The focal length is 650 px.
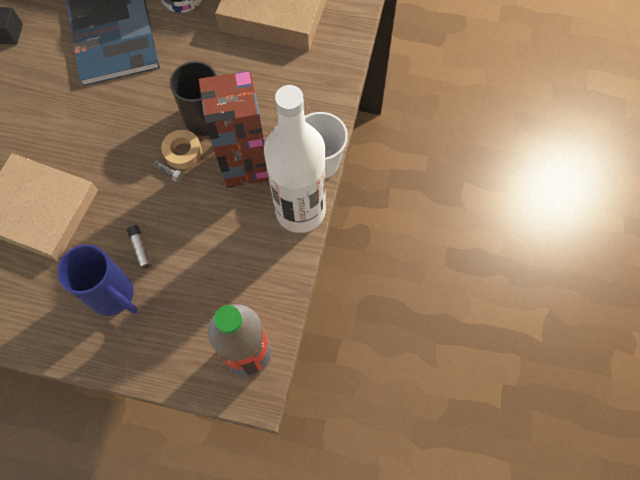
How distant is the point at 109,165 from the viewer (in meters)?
1.018

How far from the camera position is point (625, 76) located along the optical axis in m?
1.794

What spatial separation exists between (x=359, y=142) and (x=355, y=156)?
0.142ft

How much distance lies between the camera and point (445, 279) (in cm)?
159.1

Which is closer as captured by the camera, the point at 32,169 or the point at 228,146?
the point at 228,146

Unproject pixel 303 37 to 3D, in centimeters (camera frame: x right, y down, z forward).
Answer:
(-2.7, -32.8, 106.1)

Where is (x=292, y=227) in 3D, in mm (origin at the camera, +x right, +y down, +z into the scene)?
(-40, -18, 958)

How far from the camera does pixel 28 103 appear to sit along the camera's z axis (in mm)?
1061

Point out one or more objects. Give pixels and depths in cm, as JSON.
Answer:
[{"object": "box", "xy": [234, 127], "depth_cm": 84.7}]

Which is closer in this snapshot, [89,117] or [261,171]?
[261,171]

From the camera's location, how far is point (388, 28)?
143.4 cm

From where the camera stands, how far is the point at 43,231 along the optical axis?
94.9cm

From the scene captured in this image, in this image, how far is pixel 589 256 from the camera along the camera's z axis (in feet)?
5.275

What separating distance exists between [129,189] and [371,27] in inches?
19.04

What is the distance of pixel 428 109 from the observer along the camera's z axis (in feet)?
5.788

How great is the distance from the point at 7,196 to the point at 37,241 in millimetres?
91

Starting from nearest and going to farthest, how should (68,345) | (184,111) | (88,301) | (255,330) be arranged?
1. (255,330)
2. (88,301)
3. (68,345)
4. (184,111)

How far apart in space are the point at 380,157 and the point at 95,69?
0.836 meters
